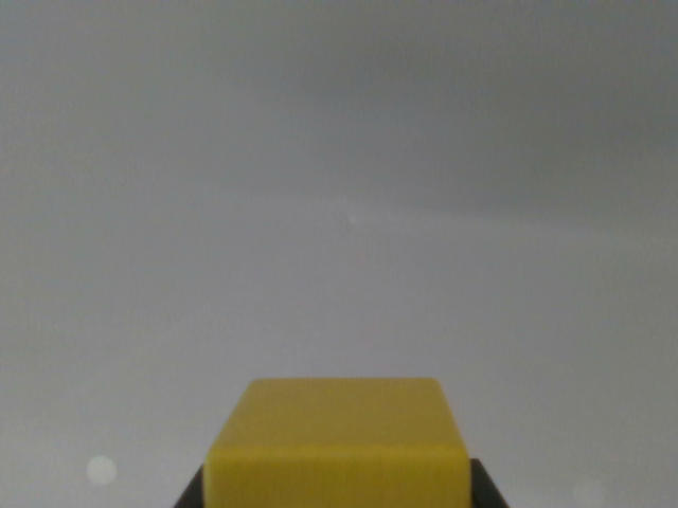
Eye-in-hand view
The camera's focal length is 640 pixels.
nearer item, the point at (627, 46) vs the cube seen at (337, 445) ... the cube seen at (337, 445)
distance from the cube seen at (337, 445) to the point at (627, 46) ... 0.282 m
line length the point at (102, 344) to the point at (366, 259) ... 0.143 m
